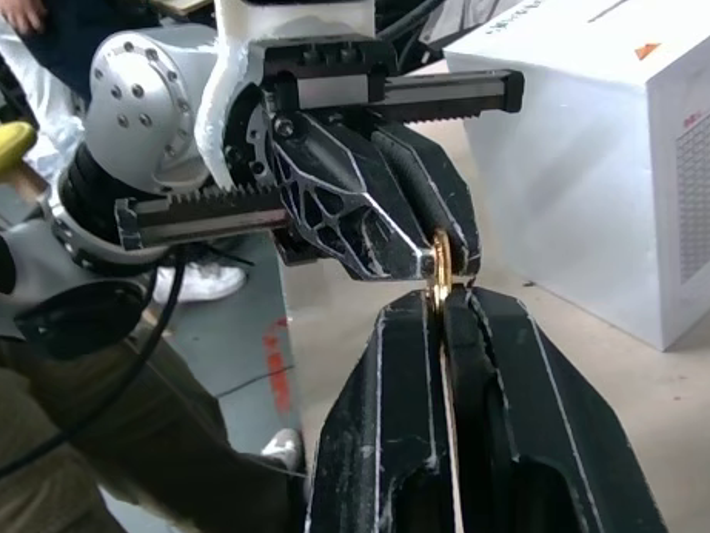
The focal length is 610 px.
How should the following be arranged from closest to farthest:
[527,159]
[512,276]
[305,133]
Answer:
1. [305,133]
2. [527,159]
3. [512,276]

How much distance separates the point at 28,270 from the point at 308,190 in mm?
226

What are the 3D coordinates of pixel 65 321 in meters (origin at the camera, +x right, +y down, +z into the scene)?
(-0.154, 0.029, 0.327)

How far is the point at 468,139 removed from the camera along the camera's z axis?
35.5 cm

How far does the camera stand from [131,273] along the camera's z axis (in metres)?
0.345

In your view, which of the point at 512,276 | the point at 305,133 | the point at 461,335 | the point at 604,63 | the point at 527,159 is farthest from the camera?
the point at 512,276

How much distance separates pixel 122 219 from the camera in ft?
0.562

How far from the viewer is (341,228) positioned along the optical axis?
145mm

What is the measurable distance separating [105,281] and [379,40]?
0.233 meters

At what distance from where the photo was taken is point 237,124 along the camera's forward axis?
0.181 meters

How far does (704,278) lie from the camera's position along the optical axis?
0.957ft

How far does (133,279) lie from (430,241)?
273 mm

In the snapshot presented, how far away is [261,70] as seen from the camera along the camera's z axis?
0.548 ft

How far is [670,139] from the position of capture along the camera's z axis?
24.7 cm

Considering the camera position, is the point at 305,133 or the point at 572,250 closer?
the point at 305,133

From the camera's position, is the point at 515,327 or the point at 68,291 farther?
the point at 68,291

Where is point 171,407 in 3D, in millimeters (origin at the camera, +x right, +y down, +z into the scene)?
(-261, 201, 869)

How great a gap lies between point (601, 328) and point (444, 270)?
0.247 meters

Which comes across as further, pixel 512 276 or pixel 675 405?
pixel 512 276

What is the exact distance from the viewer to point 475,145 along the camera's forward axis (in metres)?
0.353

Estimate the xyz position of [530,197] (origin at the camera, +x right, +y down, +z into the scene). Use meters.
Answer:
(0.097, -0.038, 0.331)

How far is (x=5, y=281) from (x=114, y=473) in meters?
0.629

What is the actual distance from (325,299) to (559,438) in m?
0.380
